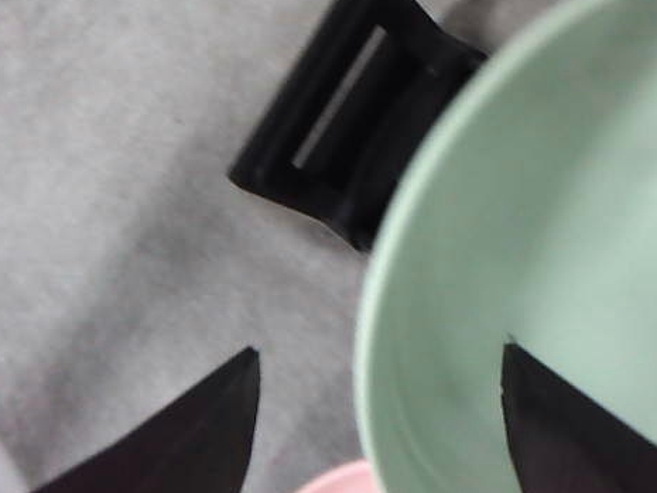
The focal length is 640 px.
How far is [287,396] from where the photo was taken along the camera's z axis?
13.81 inches

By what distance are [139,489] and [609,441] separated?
5.9 cm

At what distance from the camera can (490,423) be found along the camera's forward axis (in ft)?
0.66

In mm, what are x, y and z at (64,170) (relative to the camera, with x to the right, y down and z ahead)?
(-189, -55, 474)

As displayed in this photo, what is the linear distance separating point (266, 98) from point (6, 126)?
25.0 centimetres

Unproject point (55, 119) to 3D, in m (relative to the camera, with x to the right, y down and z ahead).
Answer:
(-0.202, -0.095, 0.489)

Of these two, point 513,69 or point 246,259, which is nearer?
point 513,69

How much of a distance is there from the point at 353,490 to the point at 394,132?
0.18 m

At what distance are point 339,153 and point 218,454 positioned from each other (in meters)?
0.24

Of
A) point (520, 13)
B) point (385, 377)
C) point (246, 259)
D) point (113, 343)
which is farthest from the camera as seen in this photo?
point (113, 343)

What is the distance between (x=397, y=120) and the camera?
1.086 ft

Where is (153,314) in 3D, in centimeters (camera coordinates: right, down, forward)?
(-10.8, 4.2, 41.0)

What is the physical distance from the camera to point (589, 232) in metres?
0.20

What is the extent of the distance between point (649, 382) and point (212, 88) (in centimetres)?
30.8

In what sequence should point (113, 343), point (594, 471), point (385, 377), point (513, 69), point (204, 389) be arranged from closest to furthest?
point (594, 471), point (204, 389), point (513, 69), point (385, 377), point (113, 343)

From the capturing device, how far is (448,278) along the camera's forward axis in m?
0.18

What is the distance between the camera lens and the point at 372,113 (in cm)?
32.9

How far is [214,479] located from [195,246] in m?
0.31

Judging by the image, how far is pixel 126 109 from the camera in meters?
0.45

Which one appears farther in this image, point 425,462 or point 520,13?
point 520,13

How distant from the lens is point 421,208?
0.16 meters

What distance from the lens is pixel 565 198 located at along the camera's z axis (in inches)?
7.47

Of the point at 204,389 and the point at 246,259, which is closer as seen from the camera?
the point at 204,389
